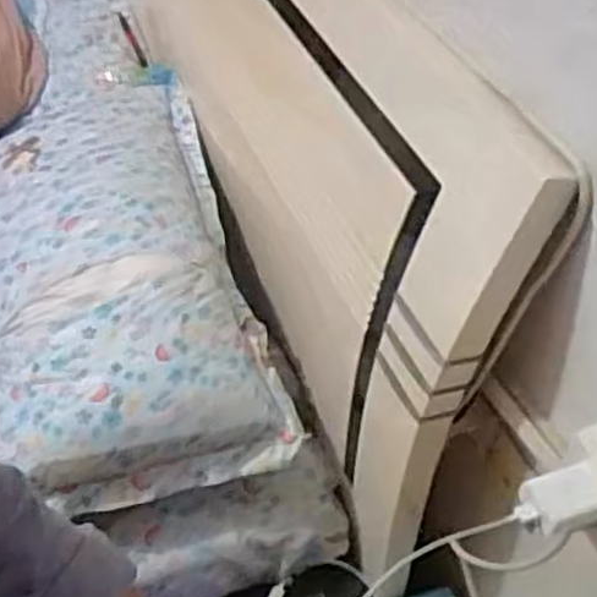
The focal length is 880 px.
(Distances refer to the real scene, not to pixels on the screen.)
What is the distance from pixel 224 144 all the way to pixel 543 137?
79.0 cm

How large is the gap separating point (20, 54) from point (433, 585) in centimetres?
118.5

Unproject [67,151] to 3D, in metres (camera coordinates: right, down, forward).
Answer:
(-0.349, -0.223, 1.305)

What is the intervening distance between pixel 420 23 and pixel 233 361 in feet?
1.508

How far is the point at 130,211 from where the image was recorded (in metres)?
1.193

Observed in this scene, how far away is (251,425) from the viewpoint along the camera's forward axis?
42.86 inches

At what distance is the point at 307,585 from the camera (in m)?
1.211

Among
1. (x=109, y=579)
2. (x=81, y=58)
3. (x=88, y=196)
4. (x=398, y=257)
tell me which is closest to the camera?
(x=109, y=579)

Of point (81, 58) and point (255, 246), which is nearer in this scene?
point (255, 246)

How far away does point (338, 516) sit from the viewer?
1.219 m

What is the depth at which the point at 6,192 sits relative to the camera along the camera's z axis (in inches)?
51.58

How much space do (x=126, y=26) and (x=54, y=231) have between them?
72.0cm

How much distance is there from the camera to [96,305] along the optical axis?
1.104 meters

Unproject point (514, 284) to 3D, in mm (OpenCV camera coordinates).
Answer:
(190, -12, 801)

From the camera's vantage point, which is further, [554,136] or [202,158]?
[202,158]

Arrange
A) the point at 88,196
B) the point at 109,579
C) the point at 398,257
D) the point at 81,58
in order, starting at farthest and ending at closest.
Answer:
1. the point at 81,58
2. the point at 88,196
3. the point at 398,257
4. the point at 109,579

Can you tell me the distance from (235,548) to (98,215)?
1.597 ft

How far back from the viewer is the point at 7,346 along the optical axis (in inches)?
44.29

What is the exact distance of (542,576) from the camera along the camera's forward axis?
3.439 feet

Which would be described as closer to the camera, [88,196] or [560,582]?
[560,582]

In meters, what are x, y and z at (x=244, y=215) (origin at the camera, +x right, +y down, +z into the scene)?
(-0.091, -0.136, 1.447)

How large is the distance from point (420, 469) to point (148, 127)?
0.683 metres

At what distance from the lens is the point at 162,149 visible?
1371mm
